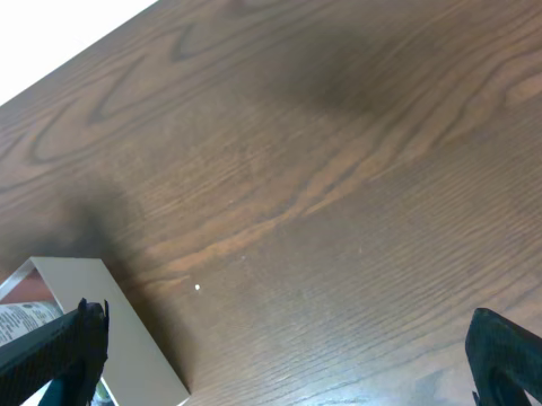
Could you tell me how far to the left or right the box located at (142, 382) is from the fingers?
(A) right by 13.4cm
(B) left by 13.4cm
(B)
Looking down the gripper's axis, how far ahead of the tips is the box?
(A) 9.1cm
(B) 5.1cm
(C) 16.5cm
(C)
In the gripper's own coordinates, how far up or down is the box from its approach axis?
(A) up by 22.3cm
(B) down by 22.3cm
(B)
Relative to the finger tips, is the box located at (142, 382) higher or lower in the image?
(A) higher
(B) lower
(B)
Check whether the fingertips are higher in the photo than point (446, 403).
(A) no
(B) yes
(B)
